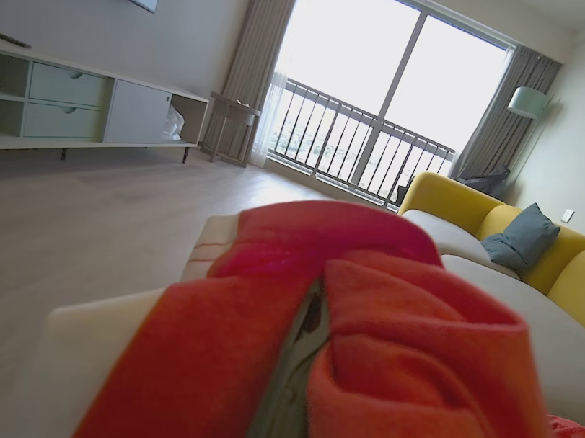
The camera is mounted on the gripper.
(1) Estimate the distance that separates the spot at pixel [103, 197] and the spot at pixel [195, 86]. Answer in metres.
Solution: 1.70
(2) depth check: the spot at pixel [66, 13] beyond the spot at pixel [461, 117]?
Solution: no
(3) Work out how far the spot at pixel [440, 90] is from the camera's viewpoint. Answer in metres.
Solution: 3.37
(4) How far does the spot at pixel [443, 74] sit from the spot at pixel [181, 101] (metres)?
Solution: 2.40
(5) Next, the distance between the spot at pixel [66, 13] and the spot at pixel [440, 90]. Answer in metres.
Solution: 2.94
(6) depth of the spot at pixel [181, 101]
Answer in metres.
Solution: 2.54
